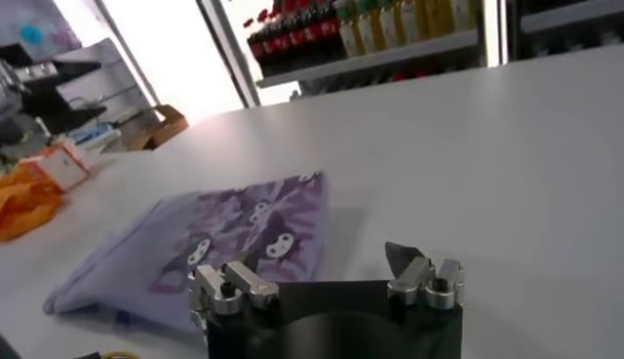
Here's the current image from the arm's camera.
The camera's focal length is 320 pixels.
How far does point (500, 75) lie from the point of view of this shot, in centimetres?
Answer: 44 cm
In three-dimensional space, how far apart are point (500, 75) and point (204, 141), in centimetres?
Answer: 56 cm
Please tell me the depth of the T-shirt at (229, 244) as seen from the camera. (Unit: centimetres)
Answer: 34 cm
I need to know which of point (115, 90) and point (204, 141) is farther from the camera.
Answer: point (115, 90)
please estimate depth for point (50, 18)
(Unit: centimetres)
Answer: 273 cm
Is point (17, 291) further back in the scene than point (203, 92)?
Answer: no
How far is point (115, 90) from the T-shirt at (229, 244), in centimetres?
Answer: 328 cm
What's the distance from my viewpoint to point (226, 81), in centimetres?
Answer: 243 cm
